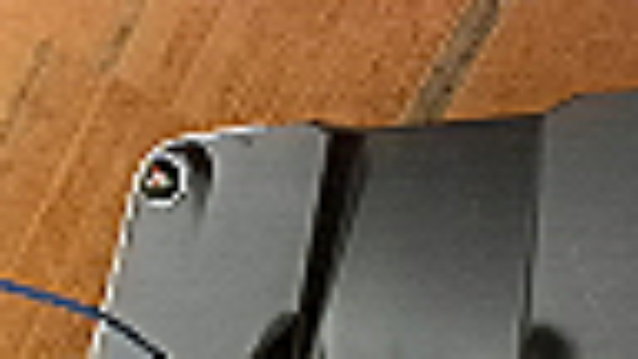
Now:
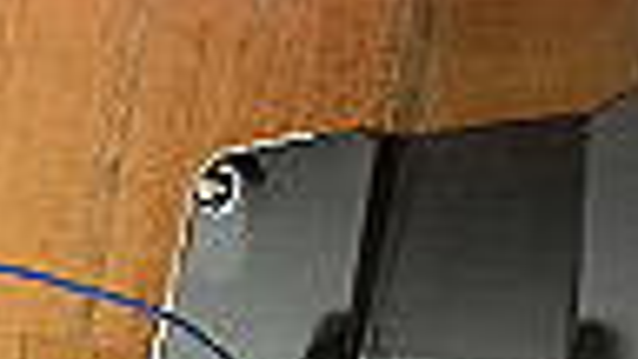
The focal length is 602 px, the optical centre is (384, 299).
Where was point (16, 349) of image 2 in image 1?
[38, 53]
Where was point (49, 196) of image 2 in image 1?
out of view
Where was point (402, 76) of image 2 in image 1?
out of view
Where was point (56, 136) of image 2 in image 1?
out of view
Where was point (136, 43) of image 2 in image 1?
out of view
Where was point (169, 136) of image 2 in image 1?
out of view
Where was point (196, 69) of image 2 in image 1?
out of view
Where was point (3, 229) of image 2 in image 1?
out of view
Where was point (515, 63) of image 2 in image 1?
out of view
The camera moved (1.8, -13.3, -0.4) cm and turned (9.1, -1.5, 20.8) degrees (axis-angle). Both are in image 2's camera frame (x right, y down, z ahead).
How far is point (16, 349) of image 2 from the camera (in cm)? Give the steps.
In image 1: (38, 53)
Lens distortion: small
Without the rotation = (38, 53) rotated by (-9.1, 1.5, -20.8) degrees = (25, 286)
Shift in y = 286 - 349 = -63 px
Pixels from centre = 286 - 299 = -13 px
Depth = (focal length · move down - pixels from centre · move ahead) / shift = (602 · (-13.3) - (-13) · (-0.4)) / (-63) = (-8006.6 - 5.2) / (-63) = -8011.8 / (-63) = 127.2 cm
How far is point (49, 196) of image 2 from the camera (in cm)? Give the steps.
In image 1: out of view, so can't triangulate
Depth by eye ≈ 125.7 cm
